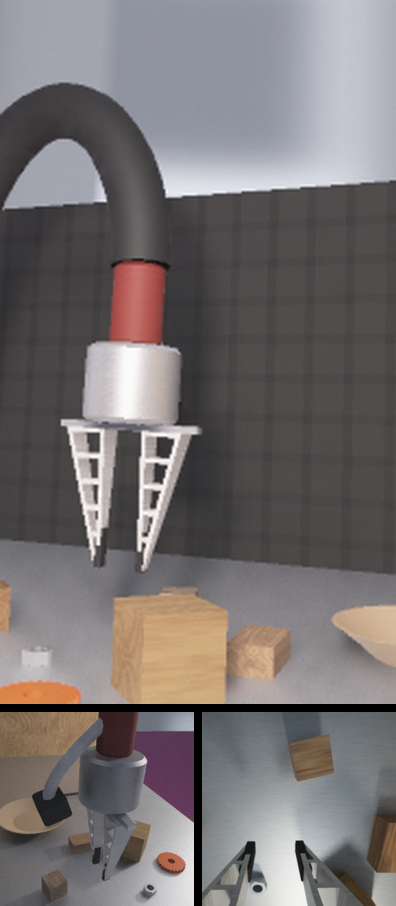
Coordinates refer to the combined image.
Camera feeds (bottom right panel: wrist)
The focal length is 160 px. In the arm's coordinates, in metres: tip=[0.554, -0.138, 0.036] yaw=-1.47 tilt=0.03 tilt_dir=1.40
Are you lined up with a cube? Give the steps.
Cube: pixel (311, 757)
Spot straight below the gripper: (276, 819)
Offset right in the image ≈ 0.029 m
Offset up in the image ≈ 0.064 m
Image right, in the arm's axes = (cos(yaw), sin(yaw)) = (cos(-1.47), sin(-1.47)) = (0.101, -0.995)
Image up, in the arm's axes = (-sin(yaw), cos(yaw)) = (0.995, 0.101)
Move = offset right × image right + offset up × image up = 0.029 × (0.101, -0.995) + 0.064 × (0.995, 0.101) = (0.067, -0.022) m
New position = tip + move = (0.554, -0.138) + (0.067, -0.022) = (0.621, -0.160) m
Distance to move = √(0.067² + (-0.022)²) = 0.071 m
Lined up (within 0.02 m)? 0.071 ≥ 0.02, so no
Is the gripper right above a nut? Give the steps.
Nut: pixel (256, 888)
Spot straight below the gripper: (276, 819)
Offset right in the image ≈ -0.024 m
Offset up in the image ≈ -0.093 m
Image right, in the arm's axes = (cos(yaw), sin(yaw)) = (cos(-1.47), sin(-1.47)) = (0.101, -0.995)
Image up, in the arm's axes = (-sin(yaw), cos(yaw)) = (0.995, 0.101)
Move = offset right × image right + offset up × image up = -0.024 × (0.101, -0.995) + (-0.093) × (0.995, 0.101) = (-0.095, 0.014) m
New position = tip + move = (0.554, -0.138) + (-0.095, 0.014) = (0.459, -0.124) m
Distance to move = √((-0.095)² + 0.014²) = 0.096 m
Lined up (within 0.02 m)? 0.096 ≥ 0.02, so no
